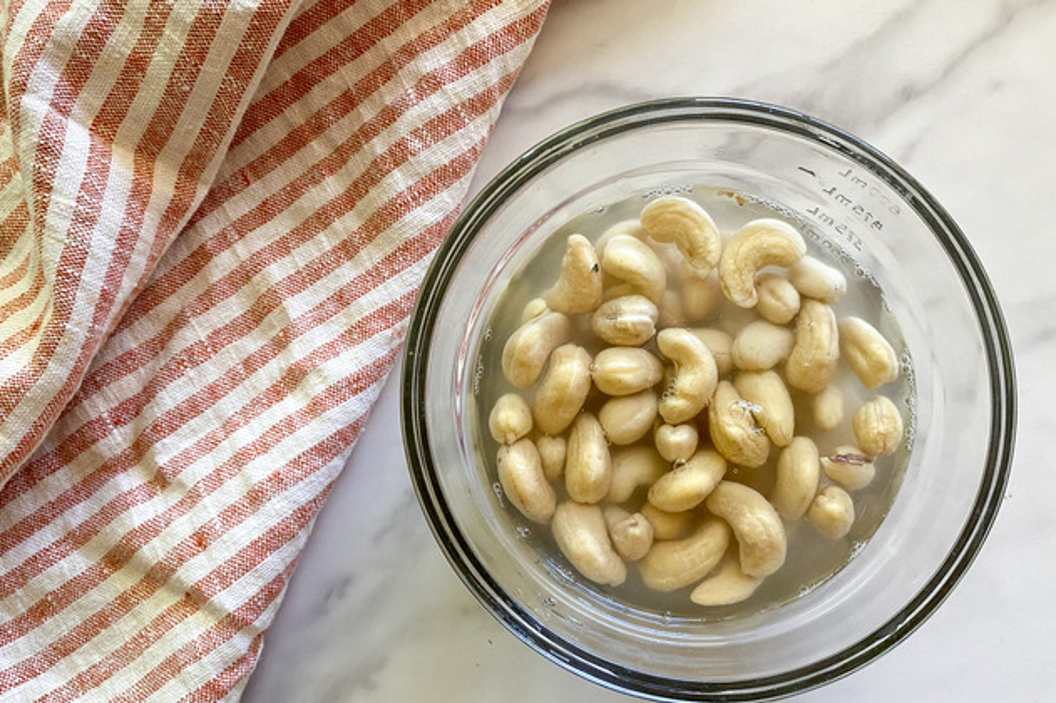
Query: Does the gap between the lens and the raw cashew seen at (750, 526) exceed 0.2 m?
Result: Yes
